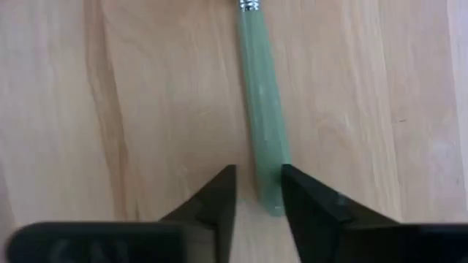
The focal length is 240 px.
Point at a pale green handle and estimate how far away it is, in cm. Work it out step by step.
Location: (270, 191)
Opposite edges: (246, 109), (281, 105)
Size in pixels = sqrt((281 - 246)^2 + (109 - 105)^2) = 35 px
Real size ≈ 1.7 cm
Distance = focal length * real size / size in pixels = 240 * 1.7 / 35 = 11.7 cm
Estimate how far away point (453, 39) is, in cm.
13.9
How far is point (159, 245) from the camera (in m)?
0.04
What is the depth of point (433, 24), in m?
0.14
